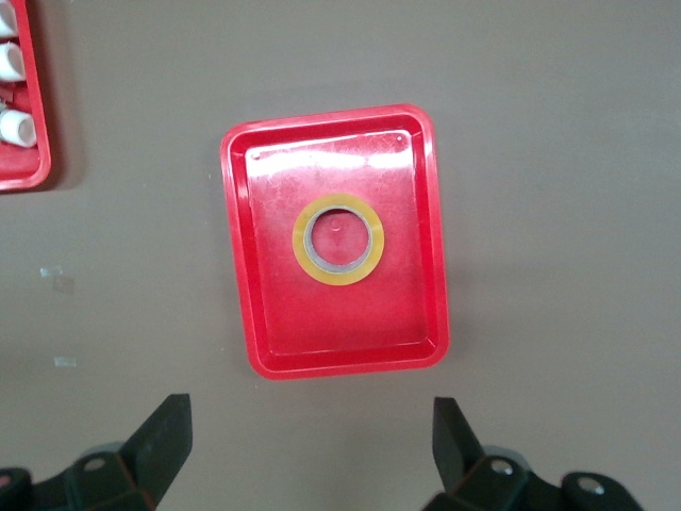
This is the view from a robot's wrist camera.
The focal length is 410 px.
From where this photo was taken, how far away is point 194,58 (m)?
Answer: 0.529 meters.
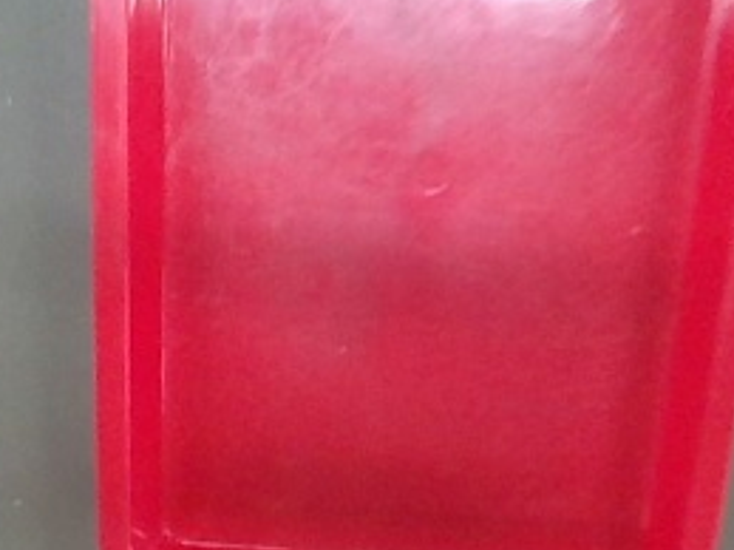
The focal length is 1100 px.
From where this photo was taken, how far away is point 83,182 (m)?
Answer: 0.464 meters.
